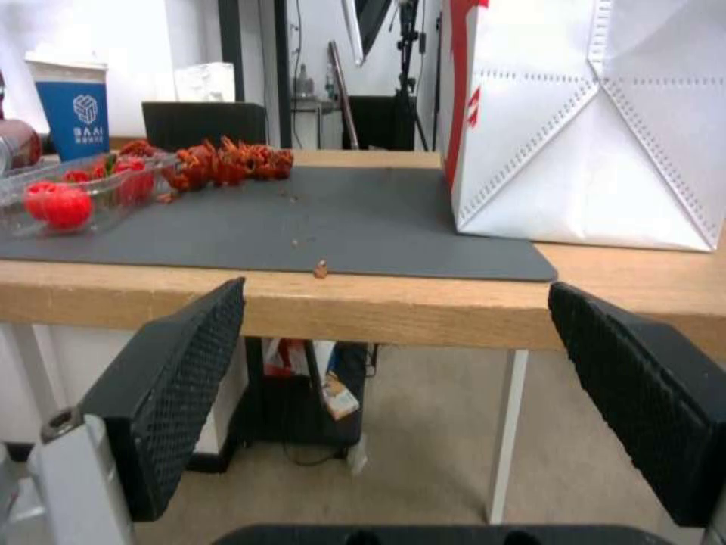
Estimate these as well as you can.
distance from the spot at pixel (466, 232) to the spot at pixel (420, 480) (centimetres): 106.6
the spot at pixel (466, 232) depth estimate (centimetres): 30.0
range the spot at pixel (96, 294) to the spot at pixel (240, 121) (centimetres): 59.8
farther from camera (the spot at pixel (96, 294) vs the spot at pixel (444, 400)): spot at pixel (444, 400)
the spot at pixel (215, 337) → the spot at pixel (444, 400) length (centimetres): 152.0
